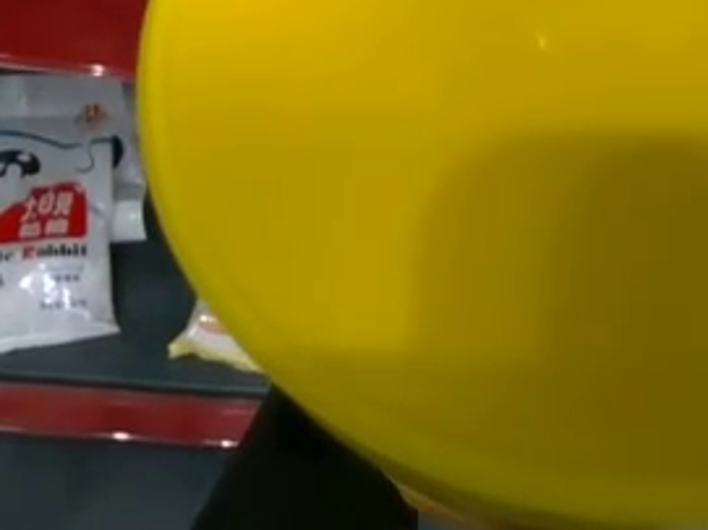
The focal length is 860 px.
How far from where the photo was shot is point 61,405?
0.679 metres

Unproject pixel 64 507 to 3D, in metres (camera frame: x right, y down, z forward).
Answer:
(-0.314, 0.271, 1.041)

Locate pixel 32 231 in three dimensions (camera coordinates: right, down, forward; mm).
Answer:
(-230, -25, 681)

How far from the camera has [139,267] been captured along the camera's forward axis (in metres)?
0.705

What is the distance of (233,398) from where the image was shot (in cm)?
66.5

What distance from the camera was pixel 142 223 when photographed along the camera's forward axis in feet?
2.299

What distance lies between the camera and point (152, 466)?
105.1 centimetres

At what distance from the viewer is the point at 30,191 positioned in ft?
2.261

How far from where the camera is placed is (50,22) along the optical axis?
29.6 centimetres

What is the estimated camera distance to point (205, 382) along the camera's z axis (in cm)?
66.5

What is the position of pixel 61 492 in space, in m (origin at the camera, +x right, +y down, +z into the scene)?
(-0.319, 0.255, 1.047)

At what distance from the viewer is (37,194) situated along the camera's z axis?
0.688 m
